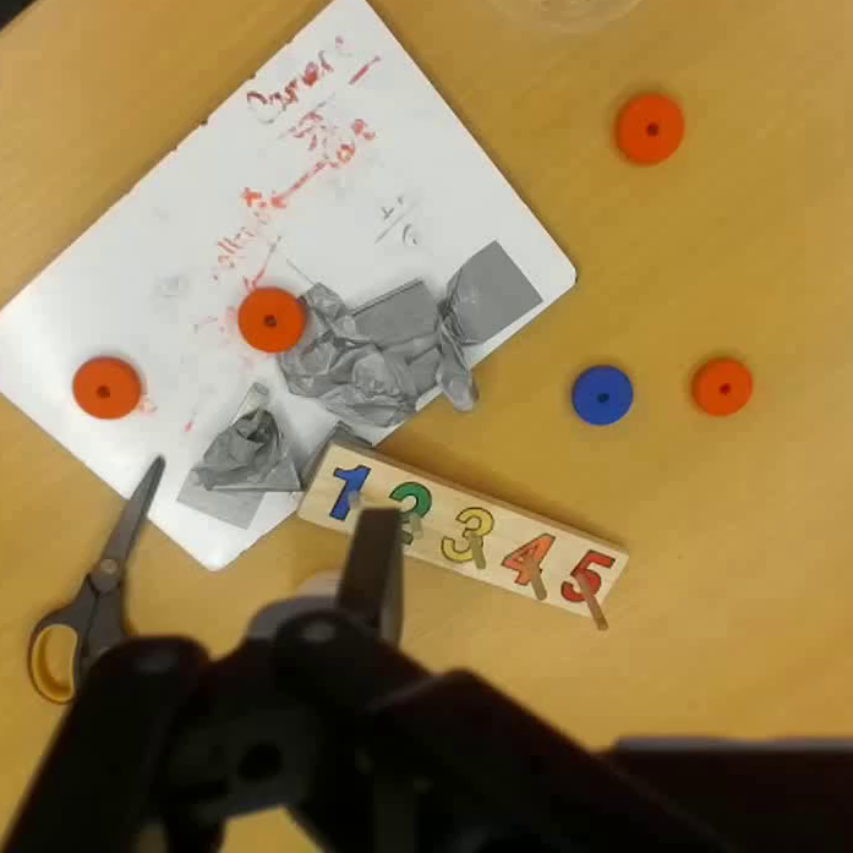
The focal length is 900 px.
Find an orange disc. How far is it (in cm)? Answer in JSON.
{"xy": [269, 318], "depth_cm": 52.1}
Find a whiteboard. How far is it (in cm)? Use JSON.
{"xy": [93, 289], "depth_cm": 50.9}
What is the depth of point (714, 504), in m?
0.603
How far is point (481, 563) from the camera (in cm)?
58.3
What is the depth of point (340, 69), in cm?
47.2
